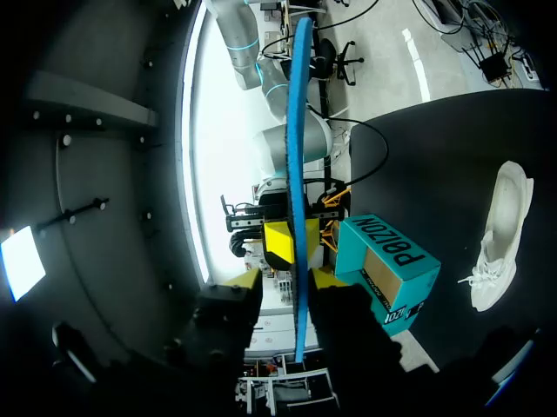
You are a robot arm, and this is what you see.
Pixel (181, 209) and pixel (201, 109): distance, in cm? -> Roughly 182.0 cm.
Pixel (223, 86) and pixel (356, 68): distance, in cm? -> Roughly 225.9 cm.
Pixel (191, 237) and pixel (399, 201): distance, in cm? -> Roughly 313.4 cm.
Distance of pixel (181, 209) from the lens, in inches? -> Looks like 109.0 in.
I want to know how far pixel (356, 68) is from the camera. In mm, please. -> Approximately 1703 mm.
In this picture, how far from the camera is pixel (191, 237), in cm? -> 288.8 cm or so.
